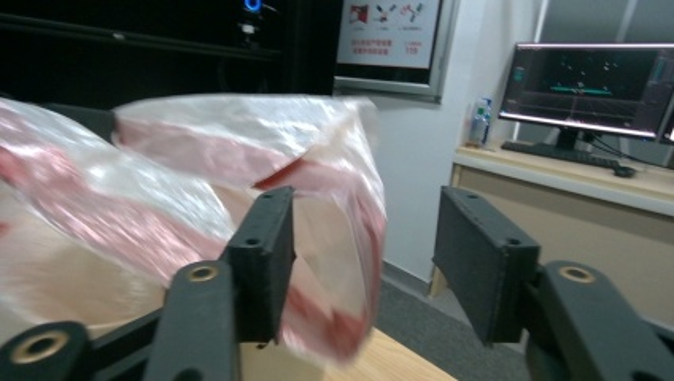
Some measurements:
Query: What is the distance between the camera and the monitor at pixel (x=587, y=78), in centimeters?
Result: 142.9 cm
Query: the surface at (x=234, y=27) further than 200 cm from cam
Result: no
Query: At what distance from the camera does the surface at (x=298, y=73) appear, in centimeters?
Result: 153.1 cm
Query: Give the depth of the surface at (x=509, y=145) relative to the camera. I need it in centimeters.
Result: 152.0 cm
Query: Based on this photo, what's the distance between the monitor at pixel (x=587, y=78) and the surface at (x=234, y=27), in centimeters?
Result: 147.6 cm
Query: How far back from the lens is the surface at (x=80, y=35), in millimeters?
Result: 1022 mm
